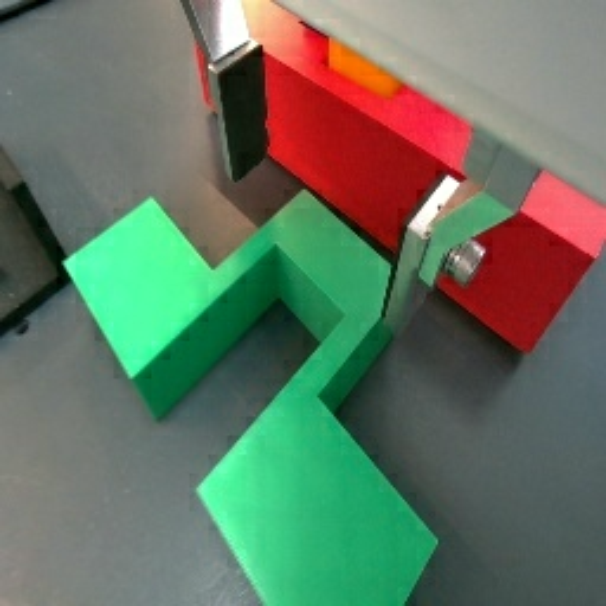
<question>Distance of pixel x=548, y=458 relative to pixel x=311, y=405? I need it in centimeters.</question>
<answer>10.1</answer>
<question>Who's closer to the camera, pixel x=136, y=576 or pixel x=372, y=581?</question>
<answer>pixel x=372, y=581</answer>
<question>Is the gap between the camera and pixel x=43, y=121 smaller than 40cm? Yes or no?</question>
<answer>Yes</answer>
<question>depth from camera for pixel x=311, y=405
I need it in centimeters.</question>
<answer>12.8</answer>
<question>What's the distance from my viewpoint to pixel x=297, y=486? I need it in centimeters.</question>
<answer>11.6</answer>
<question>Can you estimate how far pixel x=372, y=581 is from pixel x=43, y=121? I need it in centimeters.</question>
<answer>30.1</answer>
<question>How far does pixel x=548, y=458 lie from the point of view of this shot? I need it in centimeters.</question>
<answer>14.8</answer>
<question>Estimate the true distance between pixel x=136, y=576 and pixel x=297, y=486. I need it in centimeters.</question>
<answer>6.7</answer>
